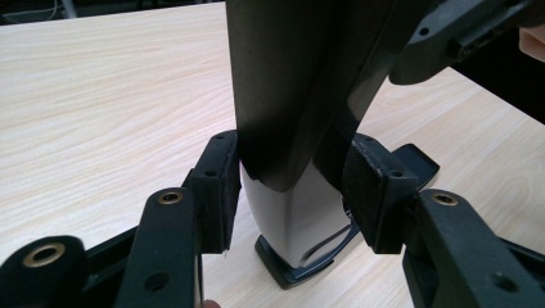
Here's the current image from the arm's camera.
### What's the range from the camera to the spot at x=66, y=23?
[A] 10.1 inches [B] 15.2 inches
[B] 15.2 inches

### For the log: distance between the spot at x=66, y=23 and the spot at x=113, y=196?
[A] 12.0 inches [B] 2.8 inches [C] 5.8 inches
[A] 12.0 inches

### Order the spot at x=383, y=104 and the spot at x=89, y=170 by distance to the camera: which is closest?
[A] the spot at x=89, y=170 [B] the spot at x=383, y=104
[A] the spot at x=89, y=170

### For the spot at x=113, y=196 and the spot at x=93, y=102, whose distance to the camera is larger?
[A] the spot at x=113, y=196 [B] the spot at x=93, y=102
[B] the spot at x=93, y=102

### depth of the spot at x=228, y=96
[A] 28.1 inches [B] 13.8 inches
[B] 13.8 inches

